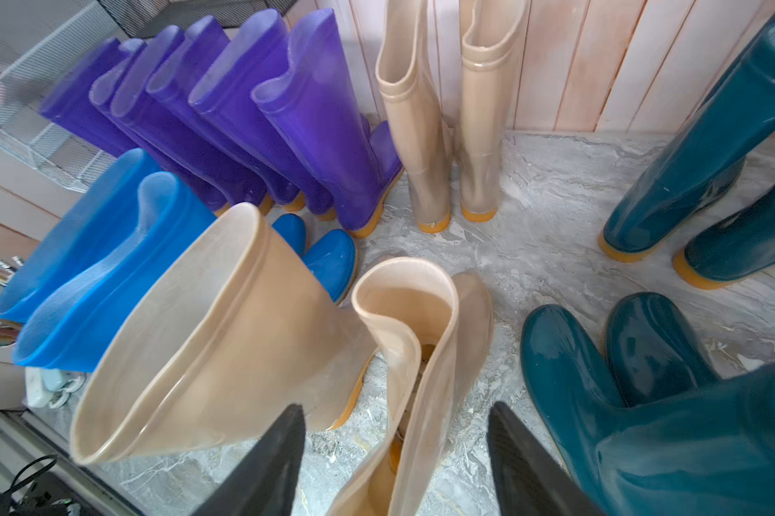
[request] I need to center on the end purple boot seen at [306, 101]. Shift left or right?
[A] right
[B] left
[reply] B
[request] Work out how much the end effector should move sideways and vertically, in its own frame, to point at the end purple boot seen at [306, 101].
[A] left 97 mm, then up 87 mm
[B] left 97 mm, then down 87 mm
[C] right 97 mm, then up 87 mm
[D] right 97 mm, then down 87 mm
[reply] A
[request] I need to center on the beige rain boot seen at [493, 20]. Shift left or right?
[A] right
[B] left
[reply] A
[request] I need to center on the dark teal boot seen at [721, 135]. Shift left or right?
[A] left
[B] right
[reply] B
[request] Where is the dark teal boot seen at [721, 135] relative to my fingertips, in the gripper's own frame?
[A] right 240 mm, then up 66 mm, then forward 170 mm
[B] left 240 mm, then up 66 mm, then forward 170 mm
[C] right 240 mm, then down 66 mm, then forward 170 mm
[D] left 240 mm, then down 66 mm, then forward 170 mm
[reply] A
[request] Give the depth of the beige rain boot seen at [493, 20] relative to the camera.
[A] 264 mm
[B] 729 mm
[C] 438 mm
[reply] A
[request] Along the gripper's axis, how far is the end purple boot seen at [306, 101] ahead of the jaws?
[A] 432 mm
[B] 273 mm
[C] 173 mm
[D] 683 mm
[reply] B
